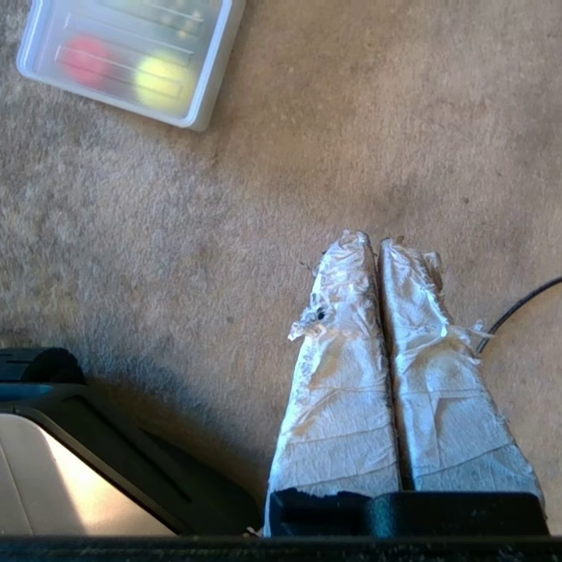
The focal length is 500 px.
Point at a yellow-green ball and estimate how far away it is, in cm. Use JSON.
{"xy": [164, 79], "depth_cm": 50.4}
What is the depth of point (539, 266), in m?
0.562
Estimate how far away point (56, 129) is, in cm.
56.2
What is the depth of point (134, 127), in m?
0.561
